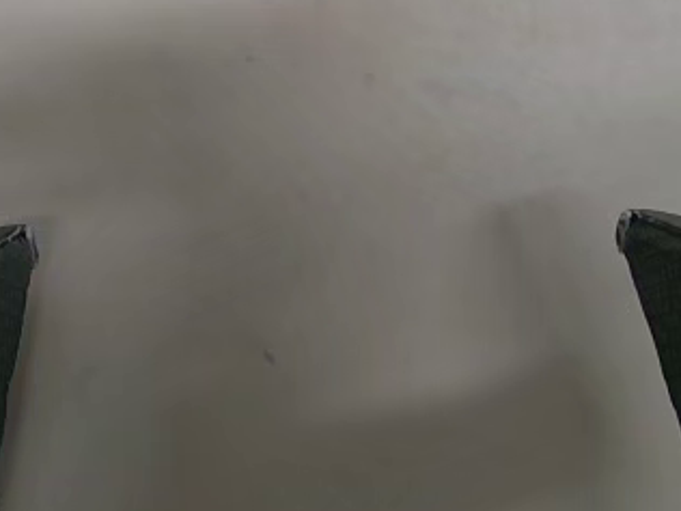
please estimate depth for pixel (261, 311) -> approx. 11.1 cm
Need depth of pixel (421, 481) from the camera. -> approx. 10.8 cm
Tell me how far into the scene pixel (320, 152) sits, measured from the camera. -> approx. 12.8 cm
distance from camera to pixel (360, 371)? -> approx. 11.1 cm
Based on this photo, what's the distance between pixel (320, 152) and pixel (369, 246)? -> approx. 1.7 cm
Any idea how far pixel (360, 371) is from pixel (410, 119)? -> approx. 4.6 cm
